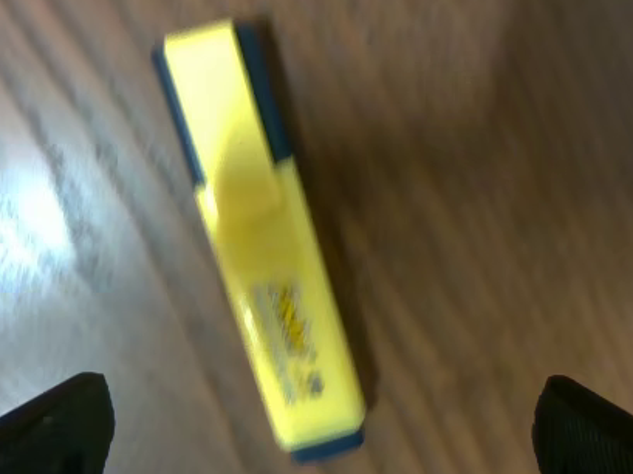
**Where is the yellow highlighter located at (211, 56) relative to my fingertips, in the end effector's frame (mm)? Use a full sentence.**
You'd move 23 mm to the left, 57 mm up and 44 mm forward.

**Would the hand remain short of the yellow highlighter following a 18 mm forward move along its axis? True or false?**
True

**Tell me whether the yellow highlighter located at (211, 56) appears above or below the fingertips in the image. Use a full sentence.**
In the image, the yellow highlighter located at (211, 56) is above the fingertips.

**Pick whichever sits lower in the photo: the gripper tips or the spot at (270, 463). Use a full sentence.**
The spot at (270, 463) is lower in the photo.

